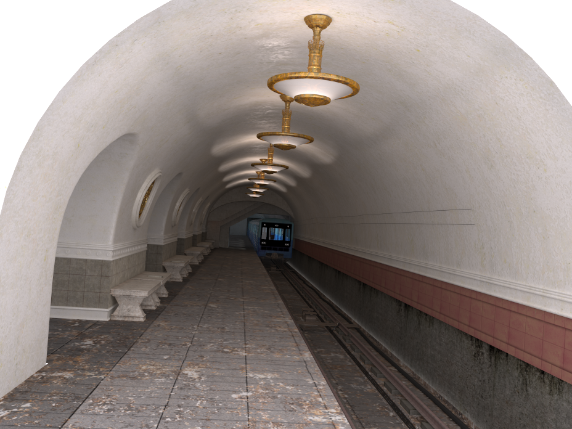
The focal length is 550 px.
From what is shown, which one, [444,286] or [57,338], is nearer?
[57,338]

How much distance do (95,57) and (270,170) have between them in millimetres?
9659

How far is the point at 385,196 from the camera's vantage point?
1229 centimetres

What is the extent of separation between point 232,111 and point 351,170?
4.37m

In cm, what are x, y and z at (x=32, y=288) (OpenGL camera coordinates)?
(-256, -75, -551)

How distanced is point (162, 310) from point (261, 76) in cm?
468

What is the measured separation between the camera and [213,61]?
6875mm

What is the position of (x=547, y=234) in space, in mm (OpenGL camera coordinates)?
(2961, -227, -6214)

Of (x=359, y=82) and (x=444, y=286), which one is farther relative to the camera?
(x=444, y=286)

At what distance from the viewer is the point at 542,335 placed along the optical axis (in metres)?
6.32

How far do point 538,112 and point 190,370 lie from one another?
4.64 metres

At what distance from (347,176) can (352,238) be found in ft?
10.2

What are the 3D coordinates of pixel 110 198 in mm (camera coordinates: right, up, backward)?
(-2816, 252, -8766)

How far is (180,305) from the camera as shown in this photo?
10.9 m

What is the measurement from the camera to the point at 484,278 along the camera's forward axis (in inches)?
307

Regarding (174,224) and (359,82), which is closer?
(359,82)

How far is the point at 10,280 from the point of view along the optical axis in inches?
195

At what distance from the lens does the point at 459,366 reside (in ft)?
28.7

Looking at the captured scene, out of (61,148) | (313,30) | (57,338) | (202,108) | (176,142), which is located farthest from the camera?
(176,142)

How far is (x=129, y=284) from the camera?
9.63 m

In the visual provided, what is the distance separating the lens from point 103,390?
5.34m

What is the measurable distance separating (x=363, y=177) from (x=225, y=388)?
8301 millimetres

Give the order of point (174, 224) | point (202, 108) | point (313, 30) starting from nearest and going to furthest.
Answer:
point (313, 30) < point (202, 108) < point (174, 224)
